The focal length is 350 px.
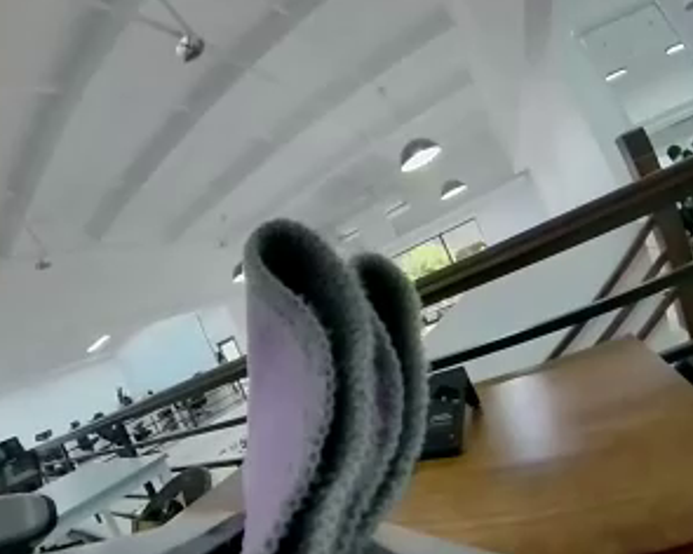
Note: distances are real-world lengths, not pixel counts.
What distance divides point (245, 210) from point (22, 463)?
515.6 centimetres

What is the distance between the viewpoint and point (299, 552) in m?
0.061

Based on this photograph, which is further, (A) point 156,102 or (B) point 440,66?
(B) point 440,66

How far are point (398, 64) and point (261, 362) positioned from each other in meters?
5.361

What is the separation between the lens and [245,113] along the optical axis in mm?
4401

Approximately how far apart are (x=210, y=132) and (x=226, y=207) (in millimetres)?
1764

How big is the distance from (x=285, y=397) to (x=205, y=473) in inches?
65.63

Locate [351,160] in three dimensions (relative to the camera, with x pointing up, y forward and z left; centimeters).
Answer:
(195.0, 603.6, -10.5)

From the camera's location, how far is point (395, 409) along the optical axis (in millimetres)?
78

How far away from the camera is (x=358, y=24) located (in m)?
3.820

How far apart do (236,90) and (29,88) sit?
2.251 metres

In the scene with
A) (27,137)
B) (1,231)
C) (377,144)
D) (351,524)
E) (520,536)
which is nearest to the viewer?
(351,524)

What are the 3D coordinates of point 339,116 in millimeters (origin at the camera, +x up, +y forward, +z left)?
(2320, 5098, 56)

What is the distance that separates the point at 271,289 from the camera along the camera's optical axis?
0.260 ft

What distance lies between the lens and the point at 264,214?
6.500m

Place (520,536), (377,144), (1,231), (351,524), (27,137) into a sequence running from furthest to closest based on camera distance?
(377,144), (1,231), (27,137), (520,536), (351,524)

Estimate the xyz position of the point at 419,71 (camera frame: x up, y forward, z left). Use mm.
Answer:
(2821, 4770, -1046)

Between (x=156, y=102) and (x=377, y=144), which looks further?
(x=377, y=144)

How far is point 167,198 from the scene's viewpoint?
5130 millimetres

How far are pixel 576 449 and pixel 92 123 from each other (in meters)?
4.649

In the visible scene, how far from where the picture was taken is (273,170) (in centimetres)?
566.2

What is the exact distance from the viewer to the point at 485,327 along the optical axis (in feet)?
7.909
